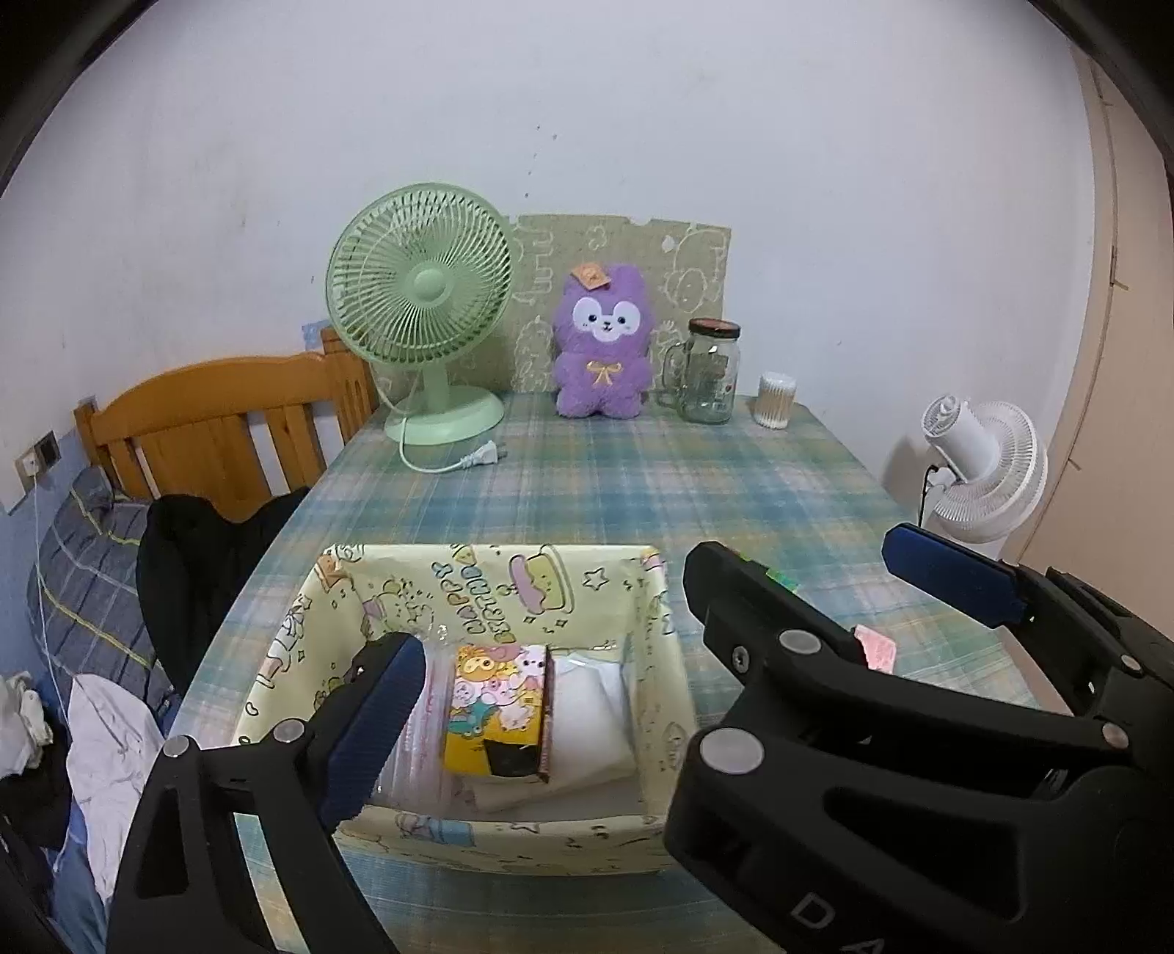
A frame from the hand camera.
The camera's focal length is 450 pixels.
Which of the green fan or the purple plush could be slid left, as the camera sees it, without getting any closer to the other?
1: the purple plush
2: the green fan
2
Suppose the purple plush leans over sideways onto the green fan. Which side of the purple plush should be propped, right or left, camera's view?
1: right
2: left
2
